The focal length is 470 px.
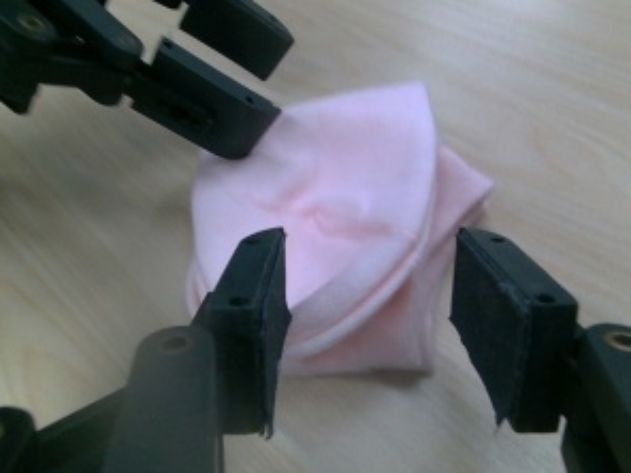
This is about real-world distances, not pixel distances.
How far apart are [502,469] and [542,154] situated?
0.369 feet

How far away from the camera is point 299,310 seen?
103mm

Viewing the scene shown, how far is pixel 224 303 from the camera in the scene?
73mm

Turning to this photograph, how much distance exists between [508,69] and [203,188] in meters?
0.143

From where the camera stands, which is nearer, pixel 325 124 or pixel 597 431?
pixel 597 431

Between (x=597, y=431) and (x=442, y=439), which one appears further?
(x=442, y=439)

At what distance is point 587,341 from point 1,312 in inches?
7.00

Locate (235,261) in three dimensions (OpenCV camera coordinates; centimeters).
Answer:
(-1.5, 0.5, 8.6)

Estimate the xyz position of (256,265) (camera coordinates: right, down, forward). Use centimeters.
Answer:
(-1.0, 0.5, 8.3)

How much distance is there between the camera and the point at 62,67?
12.8 centimetres

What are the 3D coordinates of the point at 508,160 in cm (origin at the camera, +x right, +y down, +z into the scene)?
(7.2, -2.8, 17.0)

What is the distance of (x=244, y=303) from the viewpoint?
7.4 centimetres

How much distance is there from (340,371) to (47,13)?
129 millimetres

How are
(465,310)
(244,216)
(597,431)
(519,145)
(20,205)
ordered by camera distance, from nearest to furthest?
(597,431) < (465,310) < (244,216) < (519,145) < (20,205)

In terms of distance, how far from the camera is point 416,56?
21.7 centimetres

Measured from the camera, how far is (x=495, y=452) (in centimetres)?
11.4

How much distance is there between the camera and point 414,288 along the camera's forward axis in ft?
0.406

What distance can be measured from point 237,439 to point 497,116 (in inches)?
6.03

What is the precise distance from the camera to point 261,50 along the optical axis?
0.188 m

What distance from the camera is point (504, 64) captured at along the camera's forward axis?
20.4 centimetres

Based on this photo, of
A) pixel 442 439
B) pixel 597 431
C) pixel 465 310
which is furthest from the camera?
pixel 442 439

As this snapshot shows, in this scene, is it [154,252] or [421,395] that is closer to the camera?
[421,395]

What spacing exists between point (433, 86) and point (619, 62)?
0.080 meters
